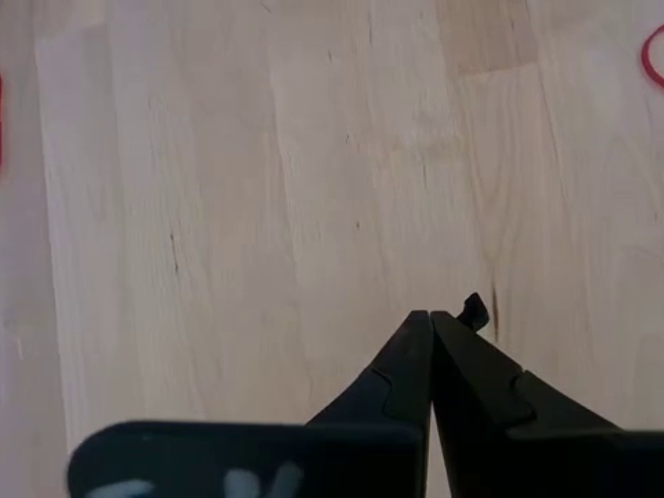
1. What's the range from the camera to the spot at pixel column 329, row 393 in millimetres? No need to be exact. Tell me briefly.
The depth is 227 mm.
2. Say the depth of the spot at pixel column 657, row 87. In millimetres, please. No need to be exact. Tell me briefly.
The depth is 207 mm.
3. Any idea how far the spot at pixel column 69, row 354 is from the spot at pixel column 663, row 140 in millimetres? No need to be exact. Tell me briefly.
Approximately 330 mm.
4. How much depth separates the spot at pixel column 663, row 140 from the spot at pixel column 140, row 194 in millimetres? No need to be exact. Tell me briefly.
About 54 mm.
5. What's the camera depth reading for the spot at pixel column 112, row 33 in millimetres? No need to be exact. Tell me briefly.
Looks like 271 mm.
